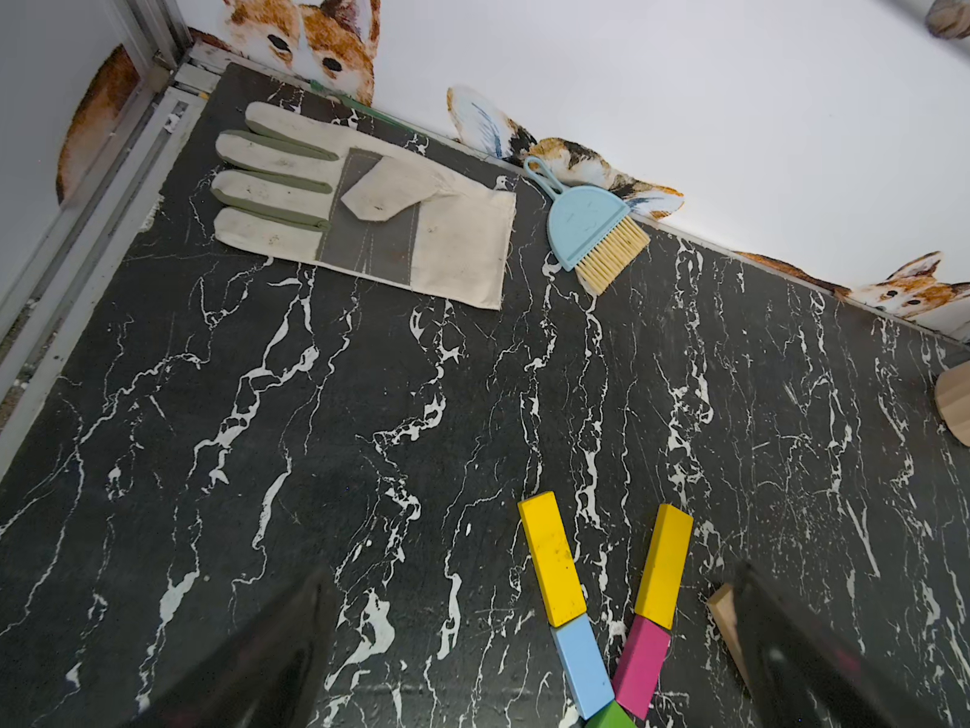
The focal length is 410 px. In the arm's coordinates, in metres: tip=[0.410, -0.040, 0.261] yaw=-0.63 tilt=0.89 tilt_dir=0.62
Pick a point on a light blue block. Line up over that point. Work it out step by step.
Light blue block: at (588, 680)
Going straight down, the gripper lands at: (424, 540)
Error right in the image ≈ 0.127 m
Error up in the image ≈ -0.093 m
Image right, in the arm's axes = (cos(yaw), sin(yaw)) = (cos(-0.63), sin(-0.63)) = (0.808, -0.589)
Image up, in the arm's axes = (-sin(yaw), cos(yaw)) = (0.589, 0.808)
Move = error right × image right + error up × image up = 0.127 × (0.808, -0.589) + (-0.093) × (0.589, 0.808) = (0.048, -0.150) m
Target = tip + move = (0.410, -0.040) + (0.048, -0.150) = (0.458, -0.190) m
Length of the move = √(0.048² + (-0.150)²) = 0.157 m
Already lined up (within 0.02 m)? 0.157 ≥ 0.02, so no
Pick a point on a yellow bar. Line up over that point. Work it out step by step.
Yellow bar: at (544, 529)
Going straight down, the gripper lands at: (424, 540)
Error right in the image ≈ 0.092 m
Error up in the image ≈ 0.006 m
Image right, in the arm's axes = (cos(yaw), sin(yaw)) = (cos(-0.63), sin(-0.63)) = (0.808, -0.589)
Image up, in the arm's axes = (-sin(yaw), cos(yaw)) = (0.589, 0.808)
Move = error right × image right + error up × image up = 0.092 × (0.808, -0.589) + 0.006 × (0.589, 0.808) = (0.078, -0.049) m
Target = tip + move = (0.410, -0.040) + (0.078, -0.049) = (0.488, -0.089) m
Length of the move = √(0.078² + (-0.049)²) = 0.092 m
Already lined up (within 0.02 m)? 0.092 ≥ 0.02, so no
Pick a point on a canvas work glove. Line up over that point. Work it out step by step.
Canvas work glove: at (330, 198)
Going straight down, the gripper lands at: (424, 540)
Error right in the image ≈ -0.104 m
Error up in the image ≈ 0.260 m
Image right, in the arm's axes = (cos(yaw), sin(yaw)) = (cos(-0.63), sin(-0.63)) = (0.808, -0.589)
Image up, in the arm's axes = (-sin(yaw), cos(yaw)) = (0.589, 0.808)
Move = error right × image right + error up × image up = -0.104 × (0.808, -0.589) + 0.260 × (0.589, 0.808) = (0.069, 0.271) m
Target = tip + move = (0.410, -0.040) + (0.069, 0.271) = (0.479, 0.231) m
Length of the move = √(0.069² + 0.271²) = 0.280 m
Already lined up (within 0.02 m)? 0.280 ≥ 0.02, so no
